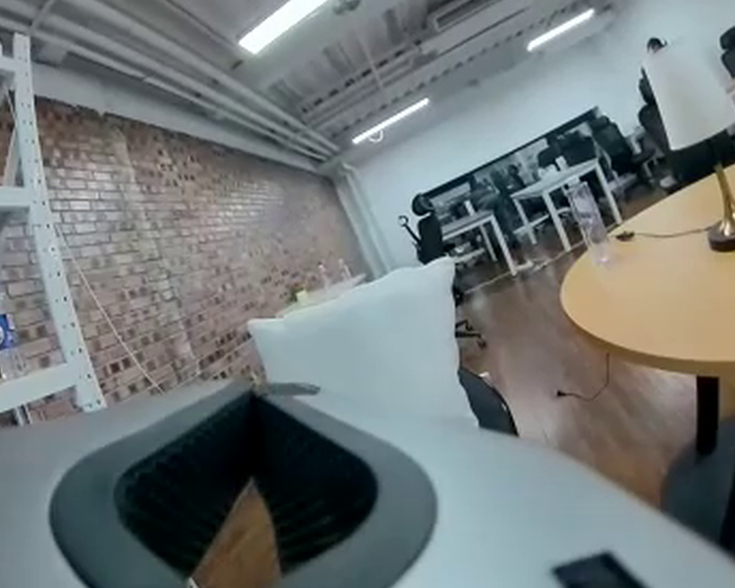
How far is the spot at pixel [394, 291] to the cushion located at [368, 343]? ~3.5 inches
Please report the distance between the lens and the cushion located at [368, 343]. ~21.0 inches
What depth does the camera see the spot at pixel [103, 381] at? ~41.1 inches
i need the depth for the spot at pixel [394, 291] ~20.8 inches
